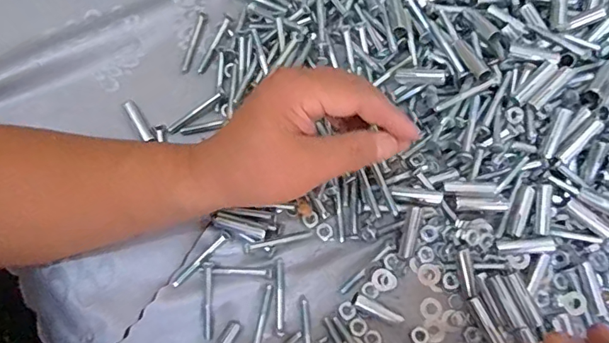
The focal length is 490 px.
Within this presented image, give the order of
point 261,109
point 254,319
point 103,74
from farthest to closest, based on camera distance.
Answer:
point 103,74, point 254,319, point 261,109

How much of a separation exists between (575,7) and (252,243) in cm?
33.6

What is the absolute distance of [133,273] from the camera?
36.6 centimetres

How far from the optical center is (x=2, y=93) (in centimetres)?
38.7

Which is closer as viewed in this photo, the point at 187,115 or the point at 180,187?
the point at 180,187

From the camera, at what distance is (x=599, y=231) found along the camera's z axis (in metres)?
0.386

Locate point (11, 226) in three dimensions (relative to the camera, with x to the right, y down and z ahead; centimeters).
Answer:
(-18.7, 3.5, 30.3)

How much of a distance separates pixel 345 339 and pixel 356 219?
8.9 cm

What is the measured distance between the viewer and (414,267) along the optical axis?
1.264 ft

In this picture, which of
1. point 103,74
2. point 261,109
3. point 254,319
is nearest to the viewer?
point 261,109

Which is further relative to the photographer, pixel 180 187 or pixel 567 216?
pixel 567 216

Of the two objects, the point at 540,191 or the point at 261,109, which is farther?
the point at 540,191

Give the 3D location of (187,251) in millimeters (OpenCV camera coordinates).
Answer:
(-90, 62, 374)

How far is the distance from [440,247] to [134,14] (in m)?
0.318

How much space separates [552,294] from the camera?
383mm

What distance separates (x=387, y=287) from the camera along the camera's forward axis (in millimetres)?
375

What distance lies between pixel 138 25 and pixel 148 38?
1.4cm

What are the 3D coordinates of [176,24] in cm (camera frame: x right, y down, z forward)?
(-11.1, -12.7, 42.1)

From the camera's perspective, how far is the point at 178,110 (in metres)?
0.406

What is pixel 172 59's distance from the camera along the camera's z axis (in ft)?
1.365

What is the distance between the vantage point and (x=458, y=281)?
0.378 meters

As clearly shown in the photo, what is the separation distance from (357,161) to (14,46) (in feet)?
1.021

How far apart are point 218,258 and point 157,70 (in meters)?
0.169
